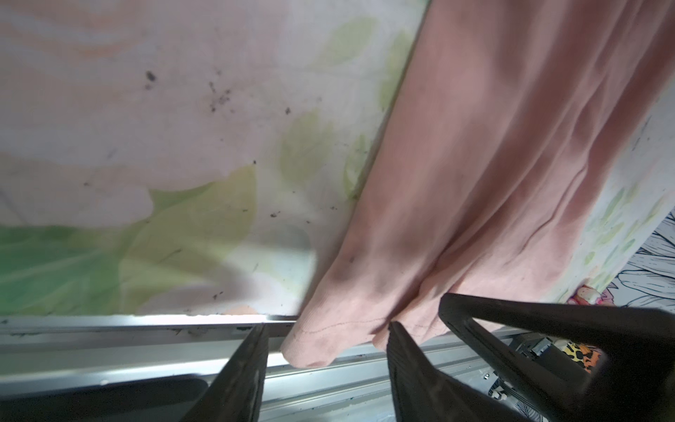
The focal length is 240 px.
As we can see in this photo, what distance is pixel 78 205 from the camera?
0.068 m

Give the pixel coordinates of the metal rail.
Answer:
(146, 329)

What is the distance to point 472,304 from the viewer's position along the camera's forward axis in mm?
131

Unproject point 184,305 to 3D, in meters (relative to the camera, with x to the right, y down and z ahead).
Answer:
(-0.059, 0.039, 0.096)

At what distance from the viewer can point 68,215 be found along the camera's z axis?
6.8 cm

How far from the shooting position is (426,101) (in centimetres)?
9.8

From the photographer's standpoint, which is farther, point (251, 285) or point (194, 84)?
point (251, 285)

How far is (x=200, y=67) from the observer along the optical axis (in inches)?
2.64

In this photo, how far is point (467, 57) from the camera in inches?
3.74

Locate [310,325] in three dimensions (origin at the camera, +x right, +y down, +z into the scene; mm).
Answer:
(-10, 61, 127)

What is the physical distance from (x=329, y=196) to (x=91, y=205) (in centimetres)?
7.8

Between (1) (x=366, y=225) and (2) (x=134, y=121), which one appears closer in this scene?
(2) (x=134, y=121)

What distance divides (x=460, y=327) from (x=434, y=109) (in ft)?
0.389

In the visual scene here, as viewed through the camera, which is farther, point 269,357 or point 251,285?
point 269,357

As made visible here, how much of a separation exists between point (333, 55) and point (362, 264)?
0.090 m

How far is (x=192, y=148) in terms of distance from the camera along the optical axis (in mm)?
74

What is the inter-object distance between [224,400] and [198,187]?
5.8cm

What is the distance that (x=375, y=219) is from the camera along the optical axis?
0.115 m
